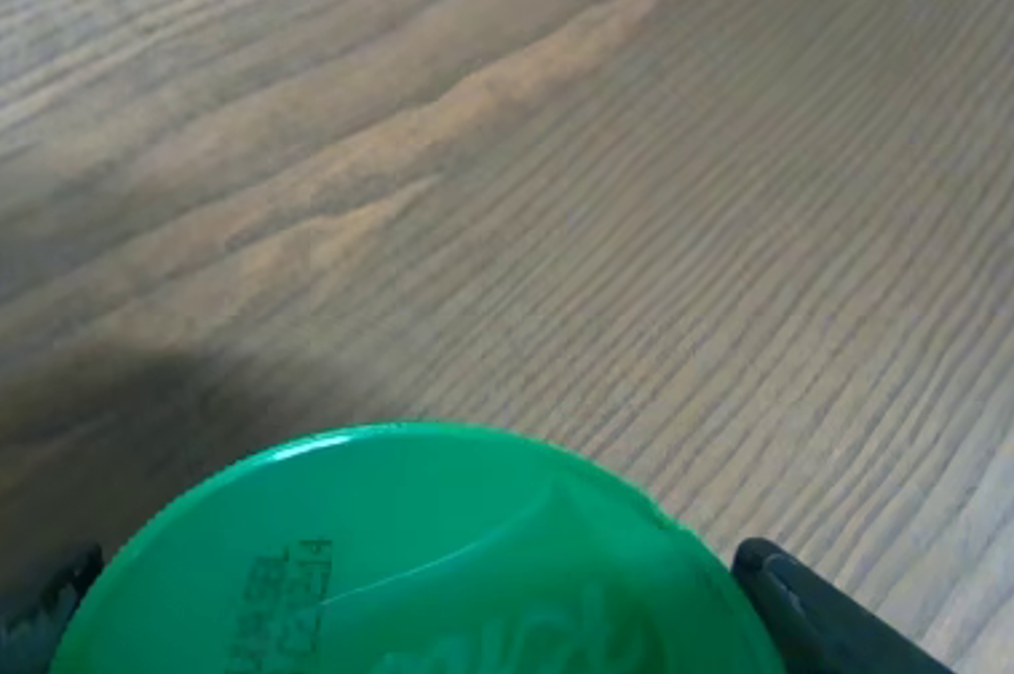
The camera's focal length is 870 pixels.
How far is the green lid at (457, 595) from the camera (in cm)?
8.0
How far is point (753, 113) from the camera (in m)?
0.261
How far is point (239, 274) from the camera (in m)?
0.201
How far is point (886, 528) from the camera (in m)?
0.197
